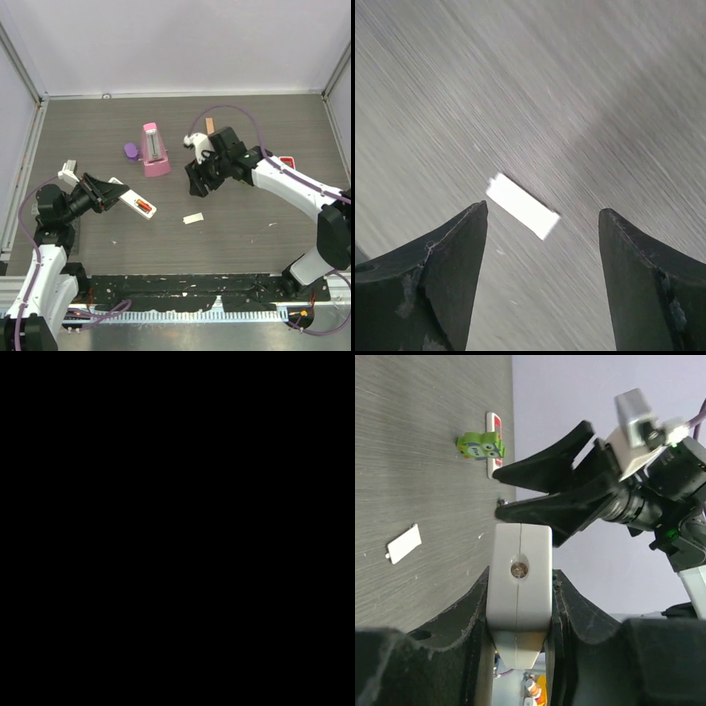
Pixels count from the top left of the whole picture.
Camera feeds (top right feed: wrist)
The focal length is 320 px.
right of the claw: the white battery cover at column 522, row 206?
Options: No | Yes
No
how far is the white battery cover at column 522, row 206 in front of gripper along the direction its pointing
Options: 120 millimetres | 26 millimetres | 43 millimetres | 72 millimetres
72 millimetres
